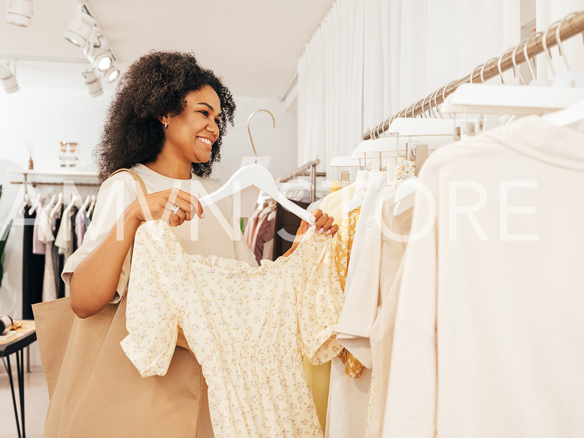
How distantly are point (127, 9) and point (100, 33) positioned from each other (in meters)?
0.27

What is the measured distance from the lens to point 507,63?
2.79ft

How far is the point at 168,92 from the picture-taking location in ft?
4.24

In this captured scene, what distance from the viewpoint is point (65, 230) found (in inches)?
151

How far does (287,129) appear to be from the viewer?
5196 millimetres

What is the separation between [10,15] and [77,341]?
208cm

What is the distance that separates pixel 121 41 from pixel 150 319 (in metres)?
3.12

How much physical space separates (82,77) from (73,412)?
149 inches

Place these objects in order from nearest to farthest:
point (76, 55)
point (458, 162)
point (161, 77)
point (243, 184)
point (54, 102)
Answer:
point (458, 162), point (243, 184), point (161, 77), point (76, 55), point (54, 102)

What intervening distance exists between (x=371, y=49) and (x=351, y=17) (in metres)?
0.36

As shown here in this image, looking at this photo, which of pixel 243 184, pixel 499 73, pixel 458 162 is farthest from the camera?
pixel 243 184

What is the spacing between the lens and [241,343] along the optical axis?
102 centimetres

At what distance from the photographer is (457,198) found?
2.24 feet

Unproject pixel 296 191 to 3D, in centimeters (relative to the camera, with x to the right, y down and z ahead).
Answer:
(3, -19, 326)

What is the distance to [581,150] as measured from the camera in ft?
2.18

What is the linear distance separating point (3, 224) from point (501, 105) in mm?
5020

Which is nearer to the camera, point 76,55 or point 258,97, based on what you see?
point 76,55

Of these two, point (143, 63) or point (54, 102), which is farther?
point (54, 102)

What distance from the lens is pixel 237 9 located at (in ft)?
9.50

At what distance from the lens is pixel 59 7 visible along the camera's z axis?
2.81m

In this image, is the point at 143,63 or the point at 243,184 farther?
the point at 143,63

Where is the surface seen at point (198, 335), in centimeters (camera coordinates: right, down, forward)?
(-20, 25, 95)

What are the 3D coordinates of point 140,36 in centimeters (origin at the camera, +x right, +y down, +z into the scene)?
(-112, -135, 334)
